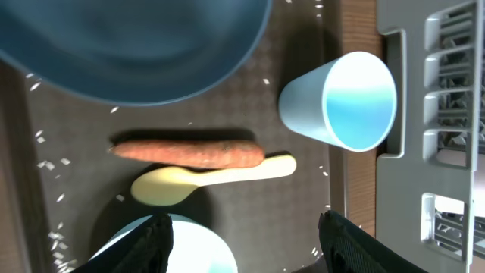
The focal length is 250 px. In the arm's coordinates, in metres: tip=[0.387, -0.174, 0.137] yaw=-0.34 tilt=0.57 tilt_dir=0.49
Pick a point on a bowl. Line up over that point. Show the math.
Bowl: pixel (132, 52)
Going straight down, the gripper lands at: (183, 168)
Gap right in the image: about -0.041 m
Gap up in the image: about 0.095 m
Image right, in the arm's axes = (cos(yaw), sin(yaw)) = (cos(-0.34), sin(-0.34)) = (0.943, -0.333)
Image up, in the arm's axes = (-sin(yaw), cos(yaw)) = (0.333, 0.943)
Move = gap right * image right + gap up * image up = -0.041 * (0.943, -0.333) + 0.095 * (0.333, 0.943) = (-0.007, 0.103) m
New position = tip + move = (0.387, -0.174) + (-0.007, 0.103) = (0.380, -0.071) m
Distance to move = sqrt((-0.007)^2 + 0.103^2) = 0.103 m
Lined up before the move (within 0.02 m)? 0.103 >= 0.02, so no
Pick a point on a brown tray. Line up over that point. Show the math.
Brown tray: pixel (261, 213)
Going straight down, the gripper lands at: (183, 168)
Gap right in the image: about 0.082 m
Gap up in the image: about -0.054 m
Image right, in the arm's axes = (cos(yaw), sin(yaw)) = (cos(-0.34), sin(-0.34)) = (0.943, -0.333)
Image up, in the arm's axes = (-sin(yaw), cos(yaw)) = (0.333, 0.943)
Move = gap right * image right + gap up * image up = 0.082 * (0.943, -0.333) + (-0.054) * (0.333, 0.943) = (0.059, -0.078) m
New position = tip + move = (0.387, -0.174) + (0.059, -0.078) = (0.446, -0.252) m
Distance to move = sqrt(0.059^2 + (-0.078)^2) = 0.098 m
Lined up before the move (within 0.02 m)? 0.098 >= 0.02, so no
